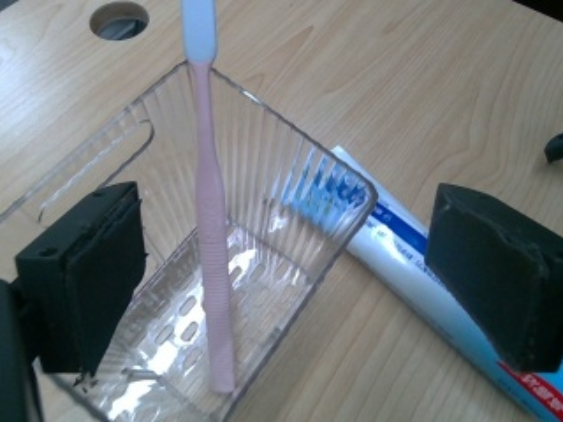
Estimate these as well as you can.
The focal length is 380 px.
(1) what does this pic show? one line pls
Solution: A gripper's two black fingers over a table holding a clear bin with a pink toothbrush in it and a toothpaste-like tube beside it.
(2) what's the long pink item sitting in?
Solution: A clear plastic bin
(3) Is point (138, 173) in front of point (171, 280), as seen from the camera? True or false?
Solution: True.
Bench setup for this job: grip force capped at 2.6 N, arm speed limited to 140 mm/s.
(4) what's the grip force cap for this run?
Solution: The grip force is capped at 2.6 N.
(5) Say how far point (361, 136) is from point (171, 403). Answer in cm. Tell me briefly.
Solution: The segment joining point (361, 136) and point (171, 403) has a length of 21.1 cm.
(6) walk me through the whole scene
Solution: A clear ribbed plastic bin sits on a light wood-grain table with a pink toothbrush with a pale blue top end standing in it at an angle. A white and blue tube with some red, which looks like toothpaste, lies on the table to the right of the bin. Two dark gripper fingers come in from the left and right, and there's a round hole in the table at the upper left.
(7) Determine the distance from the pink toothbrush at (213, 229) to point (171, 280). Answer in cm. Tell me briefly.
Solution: distance from the pink toothbrush at (213, 229) to point (171, 280) is roughly 7.7 cm
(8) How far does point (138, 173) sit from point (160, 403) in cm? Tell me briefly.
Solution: The segment joining point (160, 403) and point (138, 173) has a length of 12.2 cm.
